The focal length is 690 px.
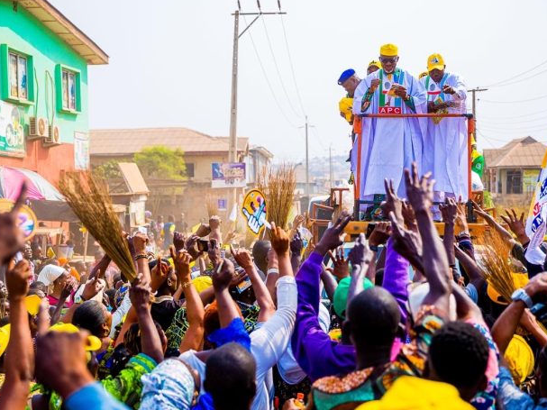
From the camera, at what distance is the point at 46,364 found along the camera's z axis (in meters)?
2.04

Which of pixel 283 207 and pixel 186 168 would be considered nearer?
pixel 283 207

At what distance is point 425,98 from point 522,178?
43.9 metres

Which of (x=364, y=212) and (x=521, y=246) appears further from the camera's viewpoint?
(x=364, y=212)

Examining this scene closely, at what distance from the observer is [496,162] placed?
172 ft

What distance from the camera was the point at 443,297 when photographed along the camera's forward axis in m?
2.87

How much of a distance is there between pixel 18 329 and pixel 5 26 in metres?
18.5

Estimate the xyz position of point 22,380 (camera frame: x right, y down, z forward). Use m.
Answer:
(-1.07, 0.75, 2.92)

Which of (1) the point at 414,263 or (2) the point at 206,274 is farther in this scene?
(2) the point at 206,274

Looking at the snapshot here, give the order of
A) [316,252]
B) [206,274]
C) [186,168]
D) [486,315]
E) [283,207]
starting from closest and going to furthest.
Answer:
[316,252] → [486,315] → [206,274] → [283,207] → [186,168]

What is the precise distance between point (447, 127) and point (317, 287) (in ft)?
20.6

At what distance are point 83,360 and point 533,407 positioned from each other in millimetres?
1738

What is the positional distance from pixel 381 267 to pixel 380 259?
0.20 metres

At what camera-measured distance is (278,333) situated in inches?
138

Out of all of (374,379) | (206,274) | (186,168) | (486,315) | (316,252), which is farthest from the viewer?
(186,168)

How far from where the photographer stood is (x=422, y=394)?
2.22m

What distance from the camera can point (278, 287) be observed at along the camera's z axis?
3.69 meters

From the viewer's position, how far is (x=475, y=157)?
1167cm

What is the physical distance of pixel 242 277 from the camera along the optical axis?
4759mm

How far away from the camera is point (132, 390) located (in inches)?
127

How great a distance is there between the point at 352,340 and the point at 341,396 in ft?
0.76

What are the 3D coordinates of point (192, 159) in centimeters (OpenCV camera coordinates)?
(-560, -317, 4735)

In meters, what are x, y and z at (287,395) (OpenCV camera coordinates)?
(0.09, 1.18, 4.27)
